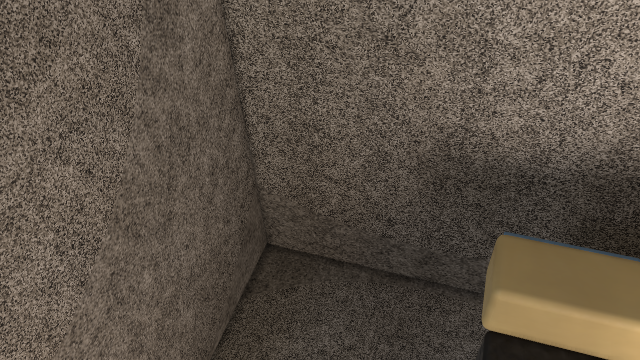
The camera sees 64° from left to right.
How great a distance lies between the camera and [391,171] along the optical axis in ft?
7.674

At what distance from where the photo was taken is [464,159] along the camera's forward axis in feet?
7.089

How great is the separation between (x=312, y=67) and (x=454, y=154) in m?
0.693

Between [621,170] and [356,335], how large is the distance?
144.8cm

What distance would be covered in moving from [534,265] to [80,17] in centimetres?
149.0

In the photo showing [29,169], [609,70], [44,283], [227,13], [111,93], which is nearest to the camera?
[29,169]

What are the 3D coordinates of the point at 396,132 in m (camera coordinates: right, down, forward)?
(0.323, -0.200, 2.173)

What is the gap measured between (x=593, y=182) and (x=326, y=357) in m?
1.470

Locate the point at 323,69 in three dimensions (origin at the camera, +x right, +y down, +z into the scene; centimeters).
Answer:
(1.4, -44.3, 206.4)

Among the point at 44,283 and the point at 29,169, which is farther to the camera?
the point at 44,283

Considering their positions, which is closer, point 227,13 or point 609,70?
point 609,70

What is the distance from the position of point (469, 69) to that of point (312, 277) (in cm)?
153.1

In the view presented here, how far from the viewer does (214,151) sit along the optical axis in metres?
2.181

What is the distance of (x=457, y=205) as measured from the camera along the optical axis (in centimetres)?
236.0

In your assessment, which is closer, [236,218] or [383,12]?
[383,12]

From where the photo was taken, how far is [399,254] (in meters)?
2.744

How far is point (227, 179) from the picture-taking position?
7.741ft

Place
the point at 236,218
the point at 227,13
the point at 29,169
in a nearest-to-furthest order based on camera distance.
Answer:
the point at 29,169 < the point at 227,13 < the point at 236,218

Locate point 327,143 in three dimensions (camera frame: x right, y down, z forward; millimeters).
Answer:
(34, -166, 2341)

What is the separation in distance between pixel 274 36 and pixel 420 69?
58.4 cm

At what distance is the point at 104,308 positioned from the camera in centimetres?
164.5

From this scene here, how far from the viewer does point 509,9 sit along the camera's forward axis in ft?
5.489

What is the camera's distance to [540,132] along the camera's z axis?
1.957 meters
